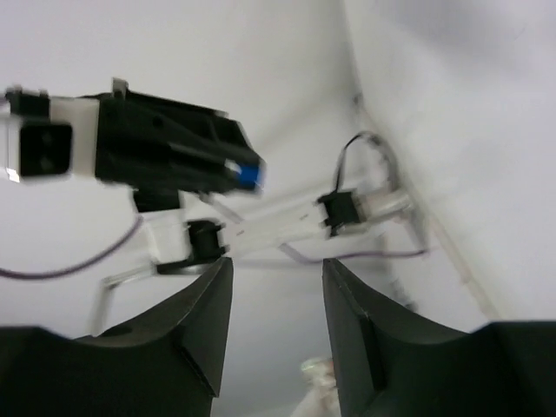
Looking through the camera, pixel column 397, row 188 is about 0.642 metres away.
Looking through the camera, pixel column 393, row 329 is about 0.069 metres away.
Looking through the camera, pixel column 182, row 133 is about 0.232 metres away.
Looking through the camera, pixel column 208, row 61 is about 0.762 metres away.
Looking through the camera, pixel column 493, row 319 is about 0.409 metres away.
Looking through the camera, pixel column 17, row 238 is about 0.965 metres away.
